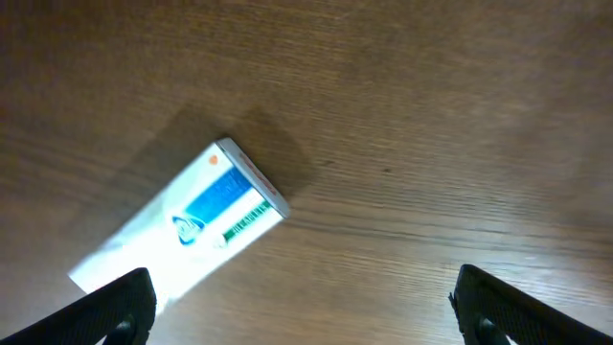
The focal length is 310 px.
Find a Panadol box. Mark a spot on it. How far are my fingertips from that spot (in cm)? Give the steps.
Where the fingertips would meet: at (304, 283), depth ≈ 9.5 cm
Panadol box: at (220, 205), depth ≈ 15.7 cm
Ahead = object depth - fingertip depth = 15.7 - 9.5 = 6.2 cm
Right of the fingertips ≈ -4.3 cm
Down from the fingertips ≈ -1.7 cm
Total distance = √(ahead² + right² + down²) = √(6.2² + (-4.3)² + (-1.7)²) = 7.7 cm
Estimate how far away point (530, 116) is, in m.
0.17
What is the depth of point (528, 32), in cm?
15.8
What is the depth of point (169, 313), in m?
0.21
